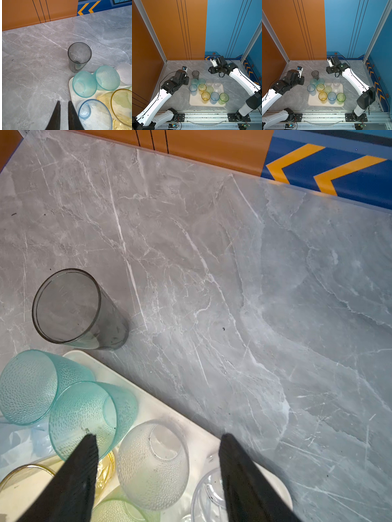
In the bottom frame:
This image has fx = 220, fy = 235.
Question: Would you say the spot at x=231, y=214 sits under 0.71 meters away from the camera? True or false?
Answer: true

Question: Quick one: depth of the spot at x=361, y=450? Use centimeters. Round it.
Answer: The spot at x=361, y=450 sits about 33 centimeters away.

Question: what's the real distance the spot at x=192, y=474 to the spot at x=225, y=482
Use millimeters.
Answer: The distance is about 260 millimeters.

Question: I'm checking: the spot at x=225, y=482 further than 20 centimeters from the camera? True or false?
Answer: false

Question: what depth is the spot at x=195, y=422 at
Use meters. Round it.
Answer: Approximately 0.33 meters.

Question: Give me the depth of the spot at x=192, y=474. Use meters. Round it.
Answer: That's 0.31 meters.

